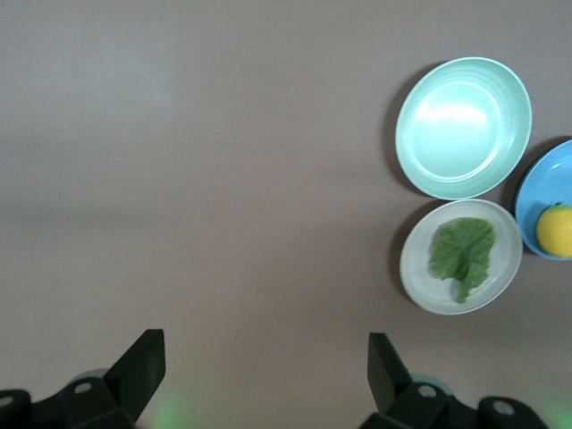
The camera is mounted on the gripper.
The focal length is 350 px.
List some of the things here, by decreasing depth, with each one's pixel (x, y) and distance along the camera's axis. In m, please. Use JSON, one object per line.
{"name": "white plate", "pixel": [436, 296], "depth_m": 0.583}
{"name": "green lettuce leaf", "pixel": [460, 250], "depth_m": 0.554}
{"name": "blue plate", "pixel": [548, 183], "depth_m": 0.540}
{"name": "mint green plate", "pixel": [466, 125], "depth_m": 0.508}

